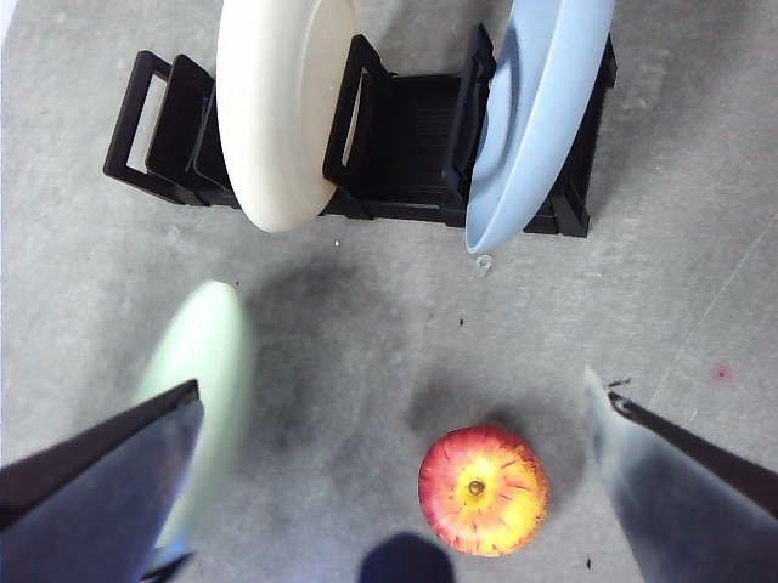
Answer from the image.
Q: What distance along the pointing axis separates the jaws from the apple near (483,490)?
A: Looking down the gripper's axis, the fingertips are behind the apple near (483,490) by 122 millimetres.
Q: my fingertips and the plate rack near (401,135), less than 710 millimetres apart?
A: Yes.
Q: From the tips of the fingers, how far is it to the cream-white plate near (282,98)?
A: The gap from the gripper tips to the cream-white plate near (282,98) is around 204 millimetres.
Q: If the end effector travels 200 millimetres straight along where it's pointed, does it stop short of the blue plate near (535,109)?
A: No.
Q: What lateral offset do the fingertips have to make up to be aligned with the blue plate near (535,109)?
A: The sideways correction needed to align the end effector with the blue plate near (535,109) is 53 millimetres right.
Q: Determine whether the apple near (483,490) is positioned to the right of the gripper in the frame.
A: Yes.
Q: up or down, tool frame, gripper line to the blue plate near (535,109), how far
A: The TCP, moving up or down in the tool frame to center on the blue plate near (535,109), needs to go 61 millimetres up.
